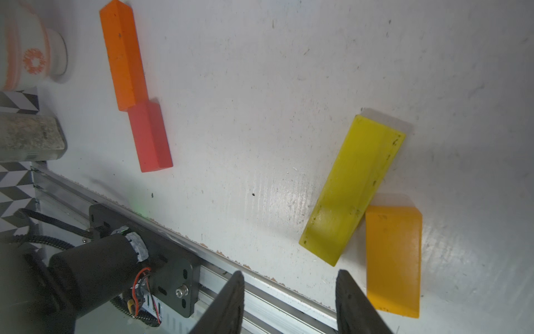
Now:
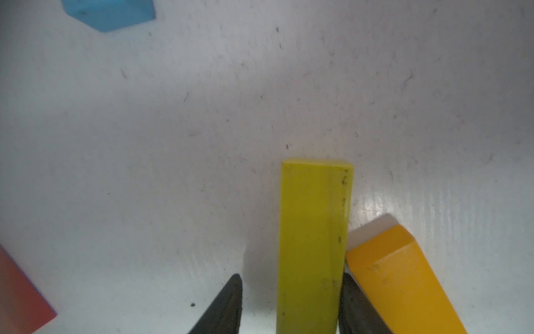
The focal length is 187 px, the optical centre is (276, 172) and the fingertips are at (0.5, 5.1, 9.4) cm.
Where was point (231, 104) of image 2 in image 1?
[335, 66]
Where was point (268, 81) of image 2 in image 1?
[367, 57]
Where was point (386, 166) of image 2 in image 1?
[431, 149]
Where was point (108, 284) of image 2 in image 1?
[208, 159]
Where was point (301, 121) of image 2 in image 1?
[379, 94]
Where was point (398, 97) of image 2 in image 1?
[464, 100]
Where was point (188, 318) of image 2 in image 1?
[246, 202]
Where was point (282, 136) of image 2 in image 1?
[361, 100]
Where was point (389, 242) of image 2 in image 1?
[401, 210]
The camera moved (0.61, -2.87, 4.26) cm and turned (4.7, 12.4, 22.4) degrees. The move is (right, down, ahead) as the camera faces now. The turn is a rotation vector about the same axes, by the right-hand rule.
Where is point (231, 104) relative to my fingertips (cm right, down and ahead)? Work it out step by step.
In image 1: (335, 66)
Lens distortion: small, but non-square pixels can throw off triangulation
Depth by eye ≈ 8.4 cm
Right of the camera ≈ -2.0 cm
Down from the camera ≈ -2.9 cm
Offset = (right, down, depth) - fingertips = (-2.0, -2.9, 8.4) - (0.5, 5.1, 9.4) = (-2.5, -8.0, -1.0) cm
Would closing now pinch that exact spot? no
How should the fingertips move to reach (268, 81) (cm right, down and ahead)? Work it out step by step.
In image 1: (367, 57)
Lens distortion: small, but non-square pixels can throw off triangulation
Depth by eye ≈ 8.1 cm
Right of the camera ≈ -0.4 cm
Down from the camera ≈ -3.7 cm
Offset = (right, down, depth) - fingertips = (-0.4, -3.7, 8.1) - (0.5, 5.1, 9.4) = (-0.9, -8.8, -1.3) cm
Would closing now pinch that exact spot? no
